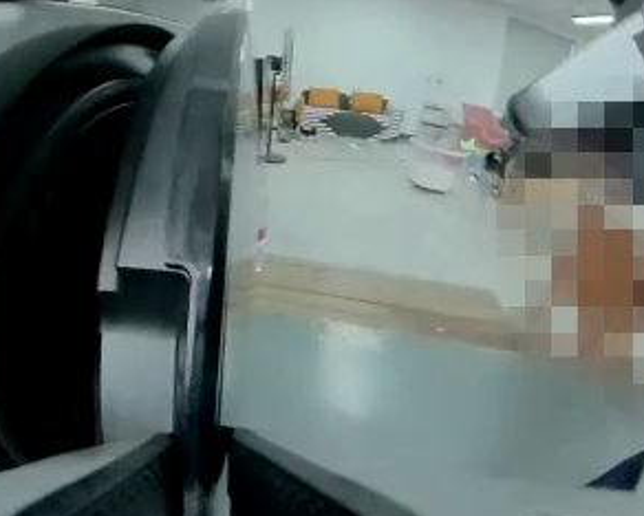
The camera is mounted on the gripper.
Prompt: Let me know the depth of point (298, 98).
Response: 544 cm

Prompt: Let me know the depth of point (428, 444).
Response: 68 cm

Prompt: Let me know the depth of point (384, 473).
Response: 60 cm

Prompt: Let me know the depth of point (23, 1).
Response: 8 cm

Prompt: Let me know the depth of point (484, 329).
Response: 150 cm

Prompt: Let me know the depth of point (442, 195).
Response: 335 cm

